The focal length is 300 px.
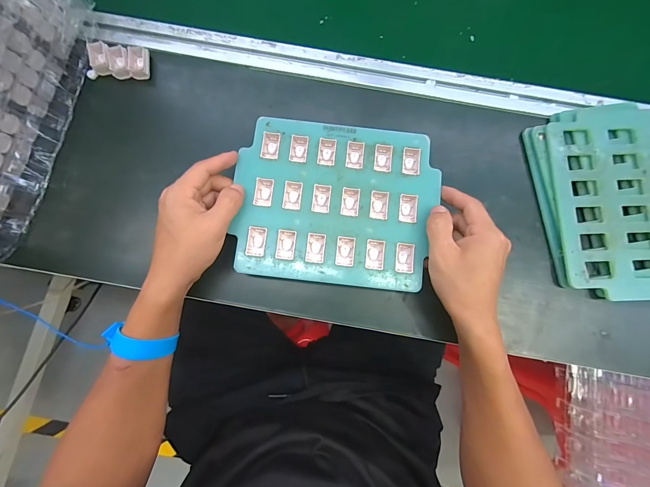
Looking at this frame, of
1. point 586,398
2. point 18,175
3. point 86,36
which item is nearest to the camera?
point 18,175

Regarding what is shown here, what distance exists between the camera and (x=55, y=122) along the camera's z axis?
1.157ft

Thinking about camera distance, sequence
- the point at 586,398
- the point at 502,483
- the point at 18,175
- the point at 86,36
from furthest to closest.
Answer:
the point at 586,398
the point at 86,36
the point at 18,175
the point at 502,483

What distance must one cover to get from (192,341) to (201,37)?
42.2cm

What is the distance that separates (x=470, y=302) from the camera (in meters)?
0.28

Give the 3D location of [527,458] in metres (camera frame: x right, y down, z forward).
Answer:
(0.184, 0.196, 0.272)

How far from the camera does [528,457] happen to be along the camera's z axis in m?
0.27

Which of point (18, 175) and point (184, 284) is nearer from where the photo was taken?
point (184, 284)

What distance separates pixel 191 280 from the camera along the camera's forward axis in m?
0.30

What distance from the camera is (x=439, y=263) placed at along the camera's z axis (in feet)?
0.96

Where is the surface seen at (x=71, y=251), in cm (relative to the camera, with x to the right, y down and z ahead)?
(-31.3, 1.0, 36.8)

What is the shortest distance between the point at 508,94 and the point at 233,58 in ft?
1.18

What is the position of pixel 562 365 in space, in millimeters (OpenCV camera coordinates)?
(450, 232, 566)

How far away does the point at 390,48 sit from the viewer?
102.1 centimetres

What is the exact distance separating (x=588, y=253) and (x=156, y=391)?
0.50 m

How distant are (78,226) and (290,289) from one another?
0.909 ft

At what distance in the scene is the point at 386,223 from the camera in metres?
0.33

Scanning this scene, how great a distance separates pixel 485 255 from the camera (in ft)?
0.92

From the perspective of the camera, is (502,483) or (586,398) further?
(586,398)

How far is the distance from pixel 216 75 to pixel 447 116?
0.30 m

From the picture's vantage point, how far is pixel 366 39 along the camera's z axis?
3.346ft

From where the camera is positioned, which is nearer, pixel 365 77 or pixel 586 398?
pixel 365 77

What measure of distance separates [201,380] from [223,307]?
10.9 cm
